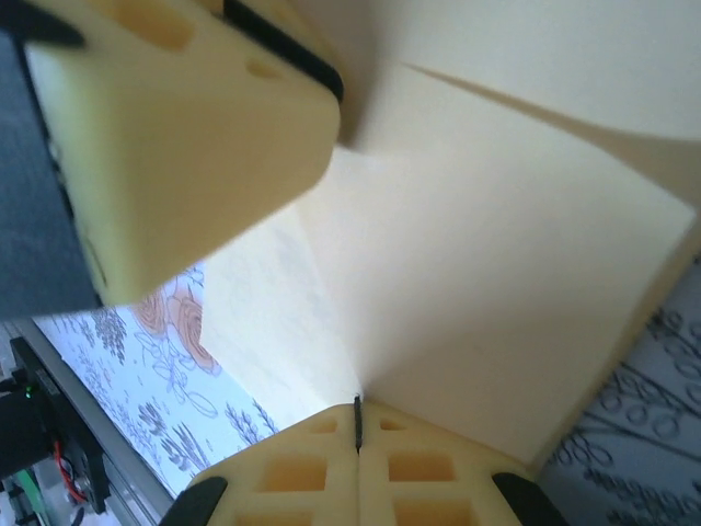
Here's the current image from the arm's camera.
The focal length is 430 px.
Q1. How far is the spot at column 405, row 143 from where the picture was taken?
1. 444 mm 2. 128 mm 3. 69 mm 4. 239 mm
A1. 3. 69 mm

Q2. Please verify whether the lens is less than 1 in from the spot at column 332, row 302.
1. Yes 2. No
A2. 2. No

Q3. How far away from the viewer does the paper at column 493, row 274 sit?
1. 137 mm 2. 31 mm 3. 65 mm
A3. 3. 65 mm

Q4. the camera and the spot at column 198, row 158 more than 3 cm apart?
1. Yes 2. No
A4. 1. Yes

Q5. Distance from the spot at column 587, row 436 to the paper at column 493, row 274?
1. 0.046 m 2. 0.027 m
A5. 2. 0.027 m

